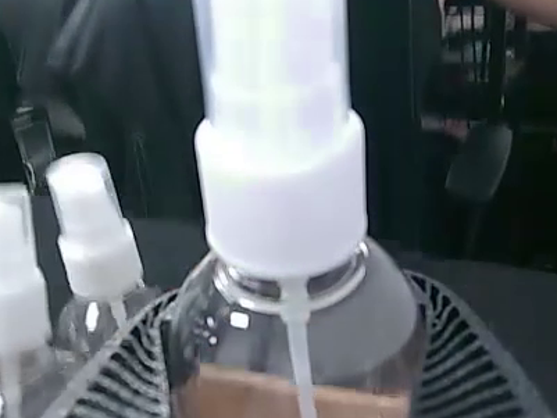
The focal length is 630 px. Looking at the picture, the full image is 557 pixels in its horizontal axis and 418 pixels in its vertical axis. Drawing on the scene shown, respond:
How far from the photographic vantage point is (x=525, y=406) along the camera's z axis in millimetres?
88

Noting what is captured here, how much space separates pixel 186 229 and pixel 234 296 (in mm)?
347

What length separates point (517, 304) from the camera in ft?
1.097

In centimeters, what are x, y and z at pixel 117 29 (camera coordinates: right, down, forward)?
(-14.2, -15.8, 56.5)

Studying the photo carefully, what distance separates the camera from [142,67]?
0.581m

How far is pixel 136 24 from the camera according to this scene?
56.7 cm

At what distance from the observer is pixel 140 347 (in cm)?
10.7

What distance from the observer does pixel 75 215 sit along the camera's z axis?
19.4 cm

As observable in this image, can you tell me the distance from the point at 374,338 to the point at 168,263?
31.7cm

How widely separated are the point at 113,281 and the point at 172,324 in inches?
3.82

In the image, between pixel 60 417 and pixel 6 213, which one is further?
pixel 6 213

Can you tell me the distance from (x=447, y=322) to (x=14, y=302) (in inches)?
4.49

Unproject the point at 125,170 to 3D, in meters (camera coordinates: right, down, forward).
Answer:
(-0.149, -0.038, 0.628)

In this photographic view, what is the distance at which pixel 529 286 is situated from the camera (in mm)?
347

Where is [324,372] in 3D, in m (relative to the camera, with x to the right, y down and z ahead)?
(0.007, 0.026, 0.102)

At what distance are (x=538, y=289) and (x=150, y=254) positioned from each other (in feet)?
0.792

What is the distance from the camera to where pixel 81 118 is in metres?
0.608

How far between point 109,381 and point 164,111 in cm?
52.1

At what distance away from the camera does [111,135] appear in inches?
24.04

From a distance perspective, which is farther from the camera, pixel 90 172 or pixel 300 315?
pixel 90 172
